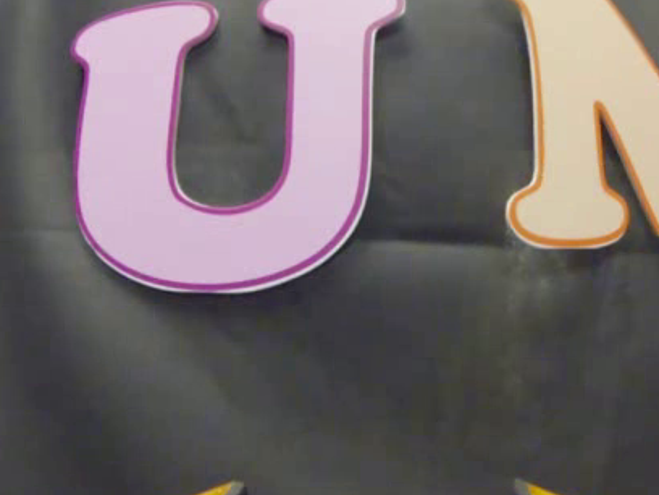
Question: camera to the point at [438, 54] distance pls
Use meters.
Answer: 0.418

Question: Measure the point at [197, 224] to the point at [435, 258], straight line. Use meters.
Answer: 0.188

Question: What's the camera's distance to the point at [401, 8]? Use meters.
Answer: 0.420

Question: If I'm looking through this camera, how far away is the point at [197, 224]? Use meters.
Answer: 0.414

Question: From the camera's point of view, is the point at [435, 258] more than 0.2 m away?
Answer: yes

